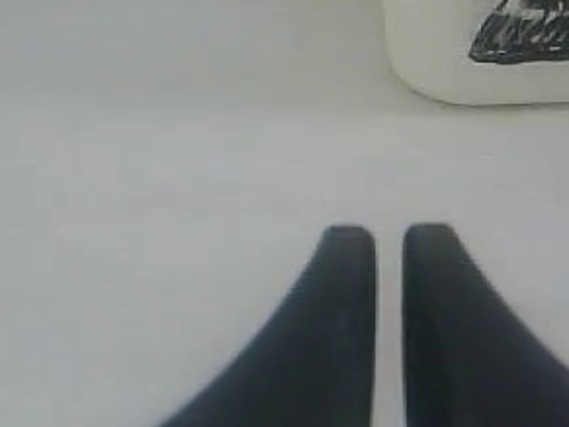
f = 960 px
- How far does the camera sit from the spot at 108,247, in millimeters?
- Roughly 429 millimeters
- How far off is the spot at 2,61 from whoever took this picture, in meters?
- Roughly 0.567 meters
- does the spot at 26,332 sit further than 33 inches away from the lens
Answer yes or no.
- No
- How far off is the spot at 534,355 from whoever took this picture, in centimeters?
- Roughly 8.6 centimeters
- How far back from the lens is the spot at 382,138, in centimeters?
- Roughly 47.0 centimeters
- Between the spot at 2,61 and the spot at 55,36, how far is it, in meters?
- Roughly 0.036 meters
